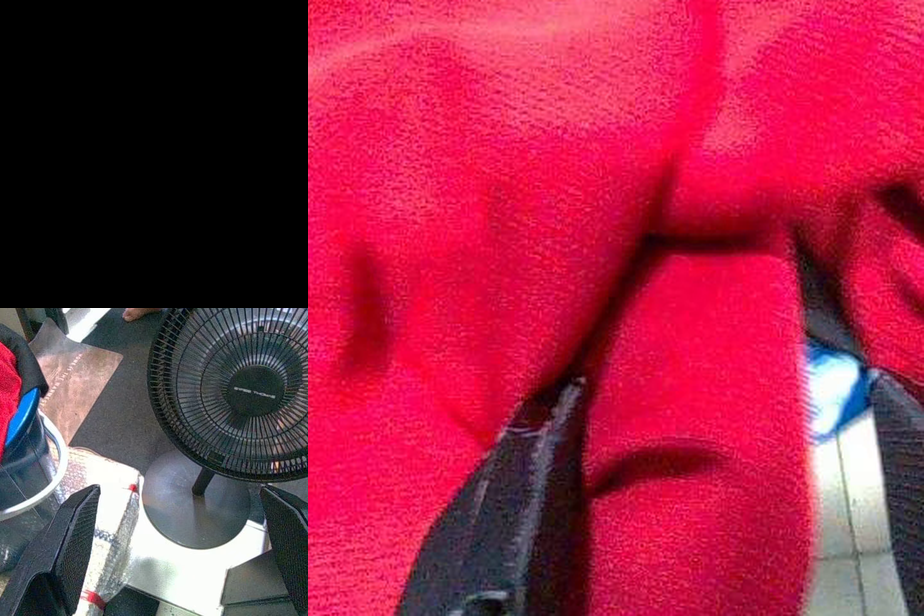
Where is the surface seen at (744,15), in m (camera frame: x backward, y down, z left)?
(-0.087, -0.037, -0.016)

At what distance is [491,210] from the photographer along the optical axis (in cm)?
8.7

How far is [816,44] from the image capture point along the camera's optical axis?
0.082 m

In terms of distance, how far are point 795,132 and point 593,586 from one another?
0.063 metres

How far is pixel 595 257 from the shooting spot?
9.0 centimetres

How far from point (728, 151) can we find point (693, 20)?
0.056ft

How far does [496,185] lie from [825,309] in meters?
0.056

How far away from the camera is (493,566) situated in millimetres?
71

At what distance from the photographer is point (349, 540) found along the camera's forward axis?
9.2 cm

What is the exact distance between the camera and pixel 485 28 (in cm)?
8.6

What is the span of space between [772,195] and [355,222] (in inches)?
2.16

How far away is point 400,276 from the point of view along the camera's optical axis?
0.314 ft

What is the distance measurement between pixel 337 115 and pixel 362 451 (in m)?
0.046

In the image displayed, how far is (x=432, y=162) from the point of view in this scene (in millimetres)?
88

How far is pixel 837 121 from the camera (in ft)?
0.263

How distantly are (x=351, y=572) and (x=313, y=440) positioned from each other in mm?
19

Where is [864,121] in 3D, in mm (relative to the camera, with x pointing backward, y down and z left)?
(-79, -22, -29)

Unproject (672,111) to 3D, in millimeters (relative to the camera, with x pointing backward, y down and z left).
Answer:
(-84, -24, -7)
